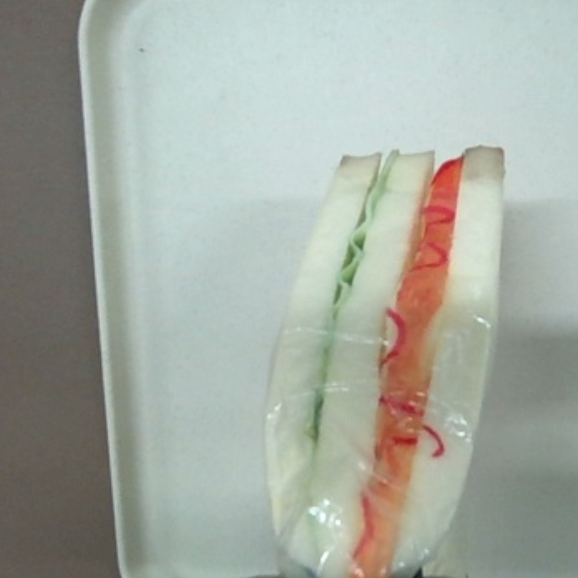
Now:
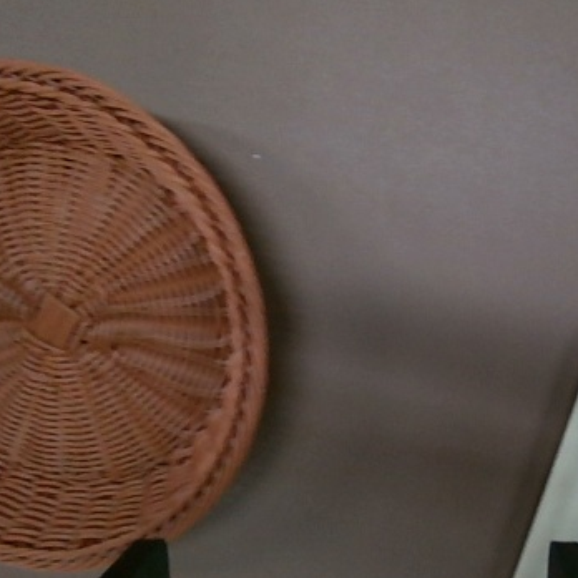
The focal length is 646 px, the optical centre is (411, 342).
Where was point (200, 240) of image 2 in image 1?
out of view
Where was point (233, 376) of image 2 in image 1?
out of view
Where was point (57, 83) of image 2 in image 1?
out of view
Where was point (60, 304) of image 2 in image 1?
out of view
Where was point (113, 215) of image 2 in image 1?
out of view
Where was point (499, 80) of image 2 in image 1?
out of view
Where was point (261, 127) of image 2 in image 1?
out of view
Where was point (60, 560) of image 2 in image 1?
out of view
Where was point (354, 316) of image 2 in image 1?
out of view
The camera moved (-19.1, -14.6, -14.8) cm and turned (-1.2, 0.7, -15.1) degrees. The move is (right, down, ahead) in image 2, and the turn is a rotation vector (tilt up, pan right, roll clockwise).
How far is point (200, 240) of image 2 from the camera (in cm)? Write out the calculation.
Match in image 1: out of view, so can't triangulate
Estimated depth ≈ 38.0 cm
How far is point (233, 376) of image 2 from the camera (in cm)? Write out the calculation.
Match in image 1: out of view, so can't triangulate
Estimated depth ≈ 35.2 cm
